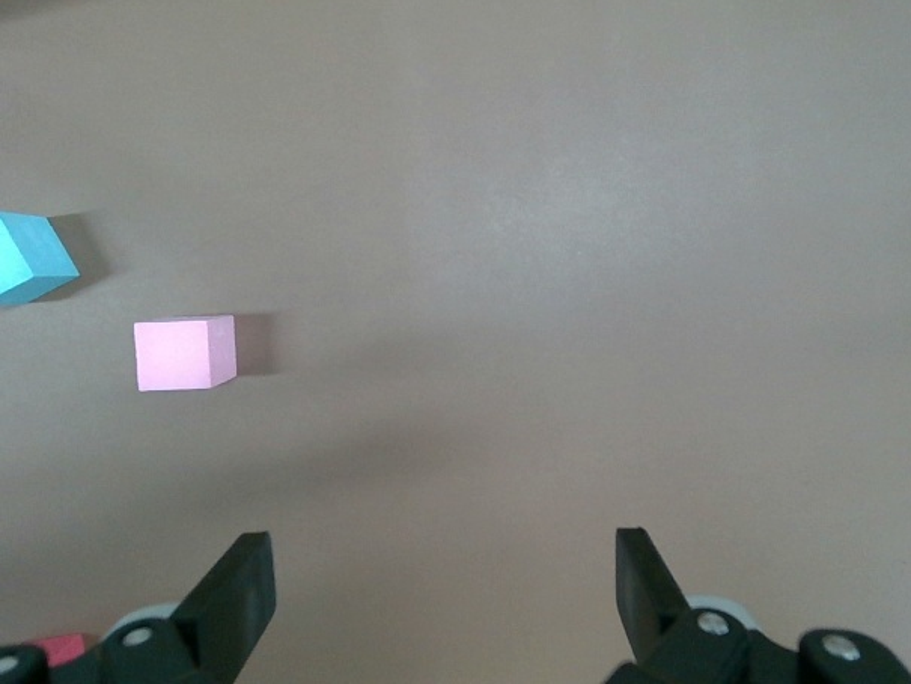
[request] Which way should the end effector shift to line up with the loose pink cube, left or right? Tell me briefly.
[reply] Confirmed: left.
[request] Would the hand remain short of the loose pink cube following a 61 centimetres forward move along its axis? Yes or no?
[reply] No.
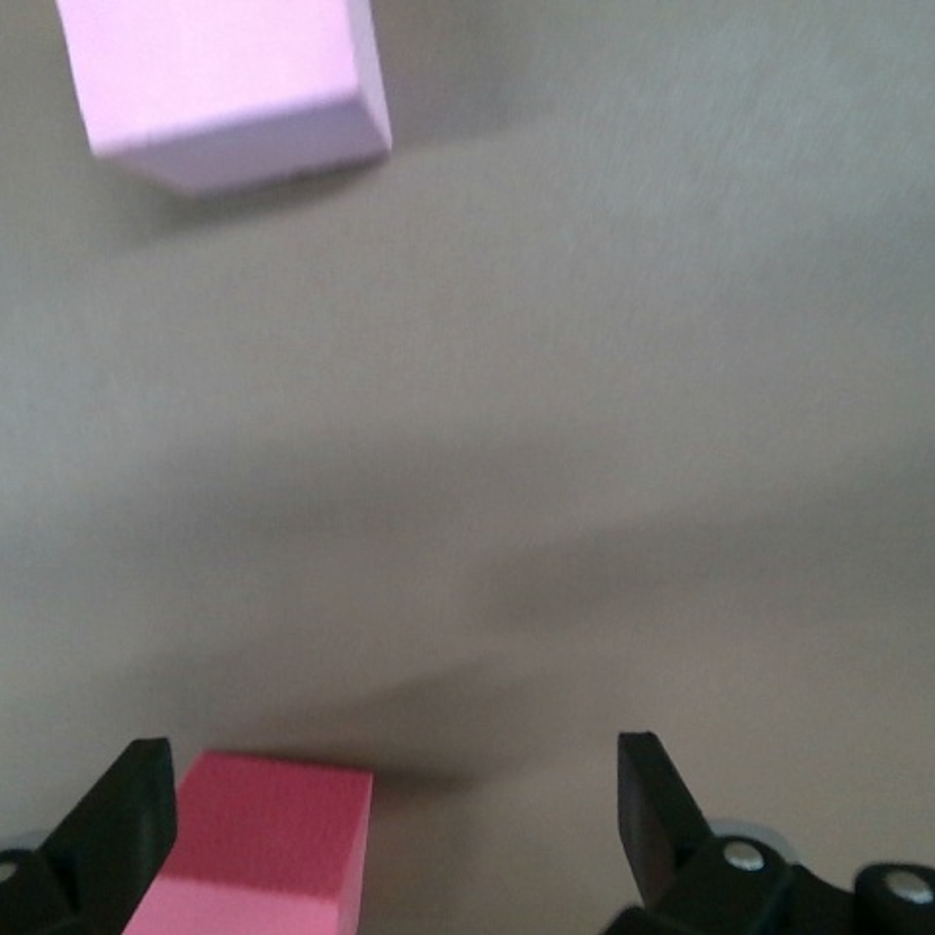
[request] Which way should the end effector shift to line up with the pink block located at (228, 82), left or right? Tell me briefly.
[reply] Confirmed: left.
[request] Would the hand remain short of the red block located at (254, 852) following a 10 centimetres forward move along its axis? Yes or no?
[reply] No.
